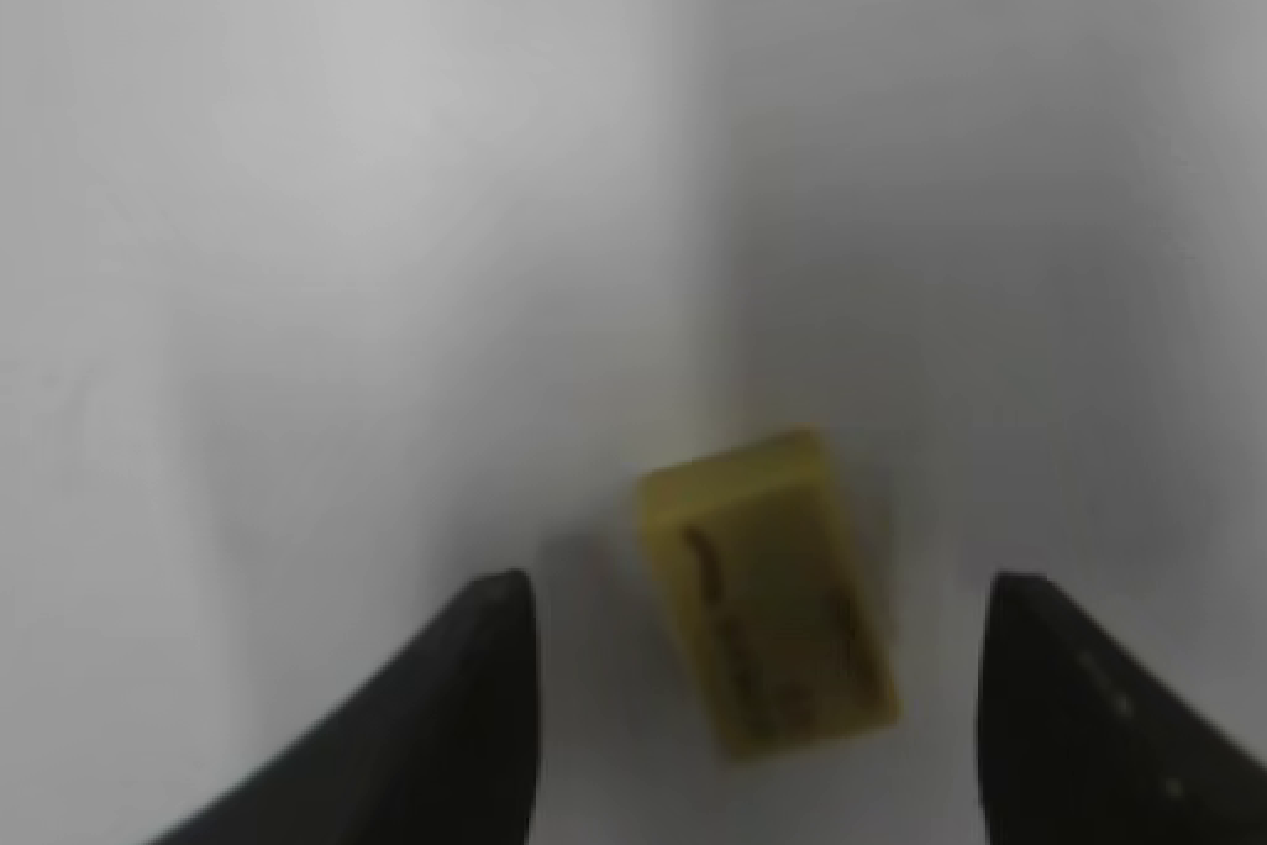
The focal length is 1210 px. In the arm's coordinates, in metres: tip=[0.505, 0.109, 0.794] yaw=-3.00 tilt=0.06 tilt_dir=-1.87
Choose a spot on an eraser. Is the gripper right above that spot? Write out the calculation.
Eraser: at (766, 596)
Spot straight below the gripper: (755, 642)
Gap right in the image ≈ 0.002 m
Gap up in the image ≈ 0.006 m
Image right, in the arm's axes = (cos(yaw), sin(yaw)) = (cos(-3.00), sin(-3.00)) = (-0.990, -0.141)
Image up, in the arm's axes = (-sin(yaw), cos(yaw)) = (0.141, -0.990)
Move = gap right × image right + gap up × image up = 0.002 × (-0.990, -0.141) + 0.006 × (0.141, -0.990) = (-0.001, -0.006) m
Target = tip + move = (0.505, 0.109) + (-0.001, -0.006) = (0.504, 0.103) m
Length of the move = √((-0.001)² + (-0.006)²) = 0.006 m
Lined up (within 0.02 m)? 0.006 < 0.02, so yes
